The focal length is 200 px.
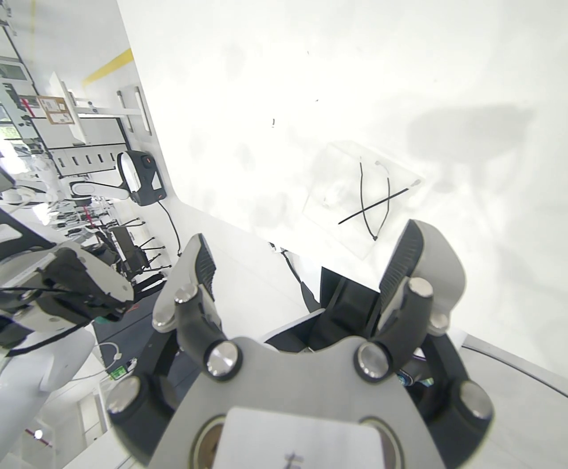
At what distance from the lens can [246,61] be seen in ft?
0.89

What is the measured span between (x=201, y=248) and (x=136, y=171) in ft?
10.07

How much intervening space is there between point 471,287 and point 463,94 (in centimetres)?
17.6

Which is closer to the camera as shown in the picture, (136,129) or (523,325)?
(523,325)

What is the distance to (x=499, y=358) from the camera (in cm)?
83.2

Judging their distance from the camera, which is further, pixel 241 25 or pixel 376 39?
pixel 241 25

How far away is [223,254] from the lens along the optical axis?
2.25 metres

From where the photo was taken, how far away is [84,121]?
2.54 meters

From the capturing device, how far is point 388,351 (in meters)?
0.06

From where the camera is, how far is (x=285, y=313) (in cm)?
182.5

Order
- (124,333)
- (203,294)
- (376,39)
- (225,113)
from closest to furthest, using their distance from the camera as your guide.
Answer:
(203,294)
(376,39)
(225,113)
(124,333)

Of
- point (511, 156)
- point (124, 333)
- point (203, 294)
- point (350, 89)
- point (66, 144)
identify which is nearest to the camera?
point (203, 294)

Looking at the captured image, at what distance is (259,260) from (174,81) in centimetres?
153.0

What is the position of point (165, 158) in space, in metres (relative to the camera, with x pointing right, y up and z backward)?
(-0.394, 0.175, -0.572)

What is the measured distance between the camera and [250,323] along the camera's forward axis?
2481 mm

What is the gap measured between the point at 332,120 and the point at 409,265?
19.5 centimetres

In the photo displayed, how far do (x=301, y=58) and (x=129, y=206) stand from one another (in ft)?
17.11

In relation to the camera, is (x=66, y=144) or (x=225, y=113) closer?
(x=225, y=113)

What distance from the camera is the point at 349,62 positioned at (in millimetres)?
195

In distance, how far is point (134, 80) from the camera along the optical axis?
2082mm

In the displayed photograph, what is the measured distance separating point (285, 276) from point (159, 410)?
1605mm

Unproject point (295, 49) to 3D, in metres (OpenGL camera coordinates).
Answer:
(-0.006, 0.192, -0.223)

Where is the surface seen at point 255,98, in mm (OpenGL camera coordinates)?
(-66, 175, -287)
